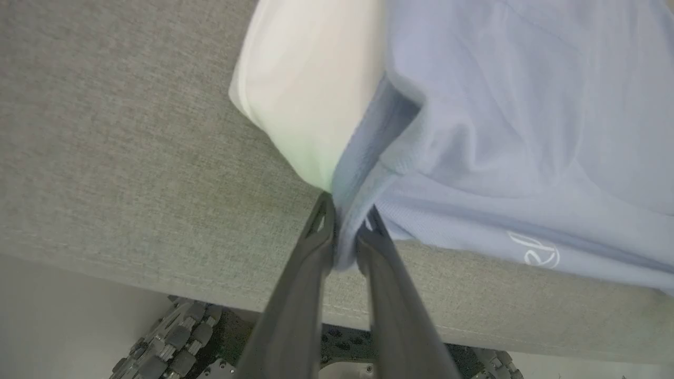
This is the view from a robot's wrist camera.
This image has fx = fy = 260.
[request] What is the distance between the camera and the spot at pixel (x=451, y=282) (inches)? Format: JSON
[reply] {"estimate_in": 6.5}
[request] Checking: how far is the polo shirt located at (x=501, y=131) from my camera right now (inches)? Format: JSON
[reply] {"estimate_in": 5.5}
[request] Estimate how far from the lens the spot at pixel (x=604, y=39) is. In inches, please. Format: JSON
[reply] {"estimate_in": 6.0}
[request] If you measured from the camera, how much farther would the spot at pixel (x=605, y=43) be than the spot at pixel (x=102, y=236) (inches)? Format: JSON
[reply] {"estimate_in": 1.5}
